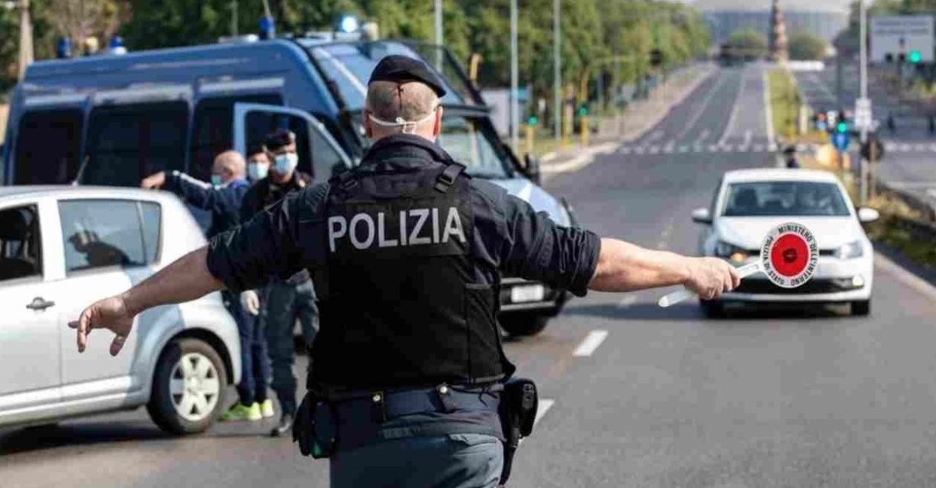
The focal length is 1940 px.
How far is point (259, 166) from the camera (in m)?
12.867
